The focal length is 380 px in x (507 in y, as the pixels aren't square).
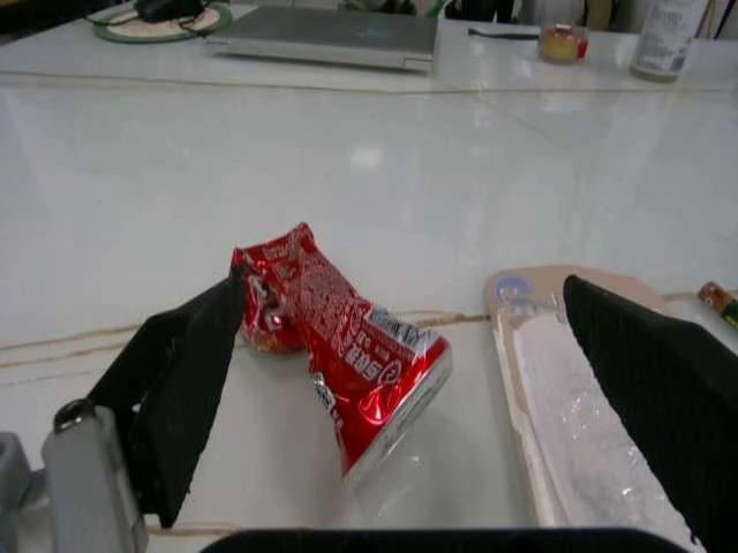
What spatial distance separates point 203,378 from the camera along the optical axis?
90 mm

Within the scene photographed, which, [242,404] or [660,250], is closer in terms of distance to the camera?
[242,404]

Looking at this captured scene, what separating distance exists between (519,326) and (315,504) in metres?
0.127

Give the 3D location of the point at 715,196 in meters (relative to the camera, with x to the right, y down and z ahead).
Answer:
(0.270, -0.048, 0.281)

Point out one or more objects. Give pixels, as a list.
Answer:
- clear plastic tray (575,427)

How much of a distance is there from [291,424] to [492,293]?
126 mm

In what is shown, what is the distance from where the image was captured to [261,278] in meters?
0.190

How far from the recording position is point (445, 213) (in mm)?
269

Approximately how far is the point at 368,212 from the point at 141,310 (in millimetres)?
151

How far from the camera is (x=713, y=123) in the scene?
1.196 feet

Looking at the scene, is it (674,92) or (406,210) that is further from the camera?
(674,92)

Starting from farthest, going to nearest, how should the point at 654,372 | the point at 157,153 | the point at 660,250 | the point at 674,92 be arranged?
the point at 674,92
the point at 157,153
the point at 660,250
the point at 654,372

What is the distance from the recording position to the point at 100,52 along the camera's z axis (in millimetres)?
513

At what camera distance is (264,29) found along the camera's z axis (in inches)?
20.27

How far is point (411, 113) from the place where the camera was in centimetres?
38.0

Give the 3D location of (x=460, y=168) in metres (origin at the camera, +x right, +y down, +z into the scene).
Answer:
(0.081, -0.070, 0.309)

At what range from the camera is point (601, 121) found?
0.369m

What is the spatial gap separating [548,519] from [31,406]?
23.0 cm
